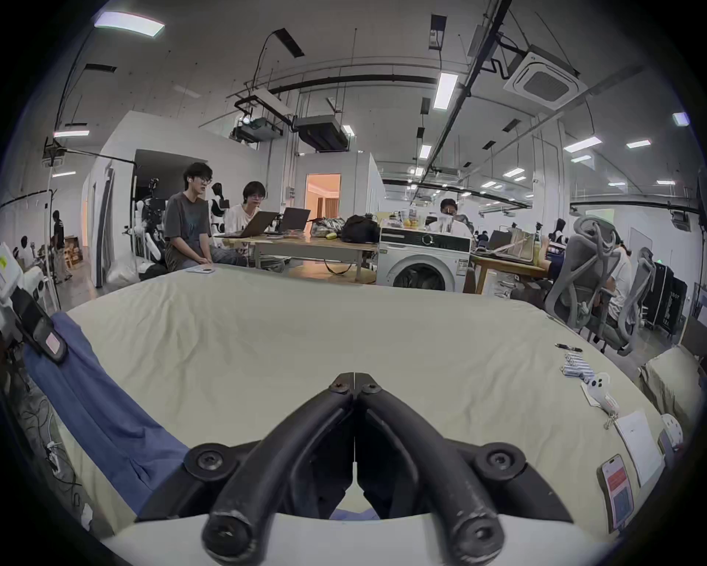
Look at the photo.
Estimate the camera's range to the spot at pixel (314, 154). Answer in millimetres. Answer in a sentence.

Looking through the camera, the spot at pixel (314, 154) is about 5621 millimetres away.

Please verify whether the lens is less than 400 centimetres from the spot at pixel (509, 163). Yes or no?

No.

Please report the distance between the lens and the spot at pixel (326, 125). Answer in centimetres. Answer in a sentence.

The depth of the spot at pixel (326, 125) is 412.6 centimetres.

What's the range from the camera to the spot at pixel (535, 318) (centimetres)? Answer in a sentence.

Seen from the camera, the spot at pixel (535, 318) lies at a depth of 65.9 centimetres.

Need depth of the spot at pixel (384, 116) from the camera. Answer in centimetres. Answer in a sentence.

The spot at pixel (384, 116) has a depth from the camera of 544.8 centimetres.

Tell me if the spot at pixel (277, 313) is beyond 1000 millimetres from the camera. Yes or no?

No.

